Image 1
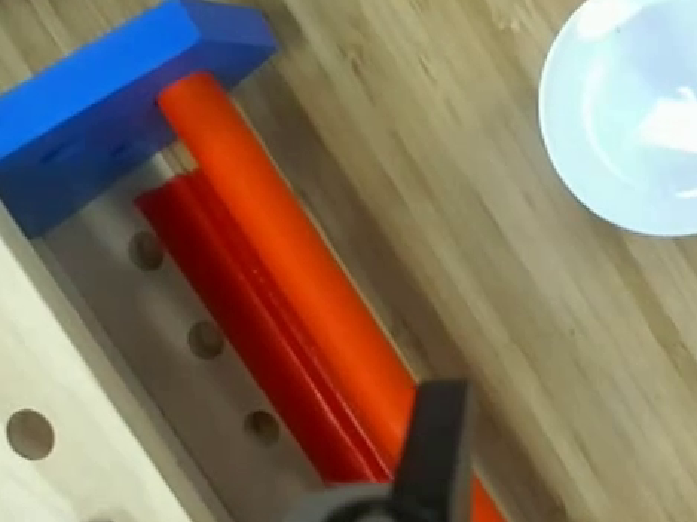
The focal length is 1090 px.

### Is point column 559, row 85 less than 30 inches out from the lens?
Yes.

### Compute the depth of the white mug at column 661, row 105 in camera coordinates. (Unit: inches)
11.5 inches.

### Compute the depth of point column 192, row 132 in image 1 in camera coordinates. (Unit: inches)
13.6 inches.

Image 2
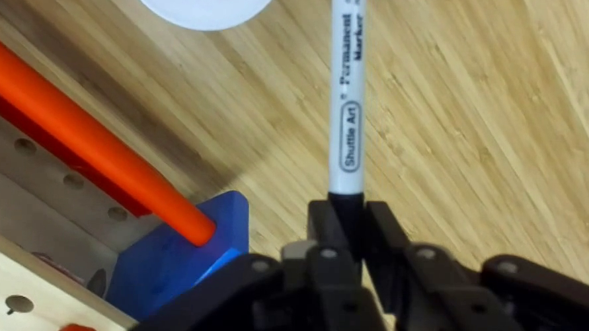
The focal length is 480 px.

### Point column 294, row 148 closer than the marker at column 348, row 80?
No.

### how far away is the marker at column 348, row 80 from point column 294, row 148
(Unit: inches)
7.8 inches.

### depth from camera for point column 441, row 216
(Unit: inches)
15.7 inches.

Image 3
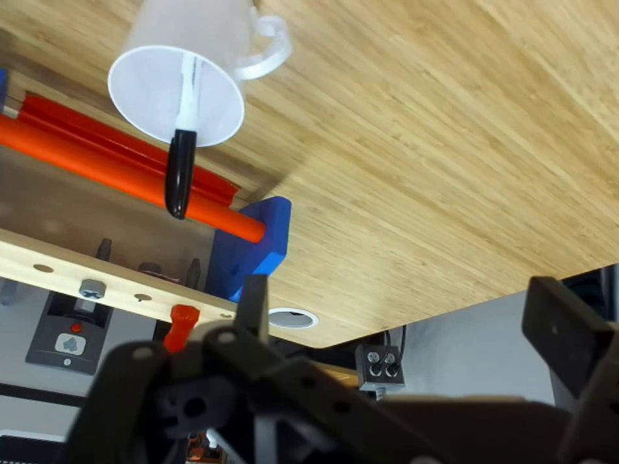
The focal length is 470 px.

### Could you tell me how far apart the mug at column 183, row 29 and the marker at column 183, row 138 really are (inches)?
2.5 inches.

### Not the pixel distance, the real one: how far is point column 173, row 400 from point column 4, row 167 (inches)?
15.3 inches.

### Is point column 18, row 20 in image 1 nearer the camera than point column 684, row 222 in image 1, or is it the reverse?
Point column 684, row 222 in image 1.

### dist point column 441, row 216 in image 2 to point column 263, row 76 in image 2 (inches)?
7.4 inches.

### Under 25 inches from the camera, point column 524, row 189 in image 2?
Yes.

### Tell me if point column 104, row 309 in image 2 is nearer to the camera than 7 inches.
No.

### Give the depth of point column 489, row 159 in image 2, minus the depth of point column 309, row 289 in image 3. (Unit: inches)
-12.0 inches.

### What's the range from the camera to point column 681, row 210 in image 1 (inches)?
11.5 inches.

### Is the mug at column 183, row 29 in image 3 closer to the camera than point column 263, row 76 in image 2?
Yes.

